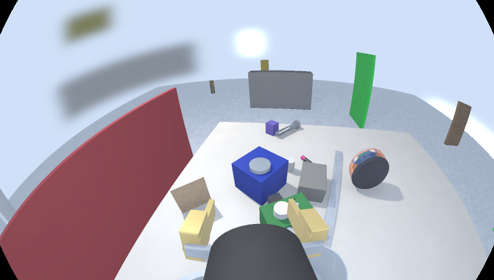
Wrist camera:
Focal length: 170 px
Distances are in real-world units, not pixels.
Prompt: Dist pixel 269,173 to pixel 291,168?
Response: 10 centimetres

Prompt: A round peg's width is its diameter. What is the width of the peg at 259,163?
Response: 4 centimetres

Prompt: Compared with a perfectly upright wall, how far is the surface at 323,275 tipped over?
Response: 14°

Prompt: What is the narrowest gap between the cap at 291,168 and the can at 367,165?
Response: 12 centimetres

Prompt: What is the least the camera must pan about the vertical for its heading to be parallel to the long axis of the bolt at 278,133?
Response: 56°

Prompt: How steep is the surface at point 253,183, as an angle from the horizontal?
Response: 90°

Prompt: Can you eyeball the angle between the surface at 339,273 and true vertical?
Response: 1°

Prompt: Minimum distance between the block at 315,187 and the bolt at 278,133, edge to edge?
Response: 15 centimetres

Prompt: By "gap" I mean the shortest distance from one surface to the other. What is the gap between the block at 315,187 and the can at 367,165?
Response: 5 centimetres

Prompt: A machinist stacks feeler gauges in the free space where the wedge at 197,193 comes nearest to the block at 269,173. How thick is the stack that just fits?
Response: 6 centimetres

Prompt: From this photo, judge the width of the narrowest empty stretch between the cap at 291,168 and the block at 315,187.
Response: 2 centimetres

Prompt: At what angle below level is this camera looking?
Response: 31°

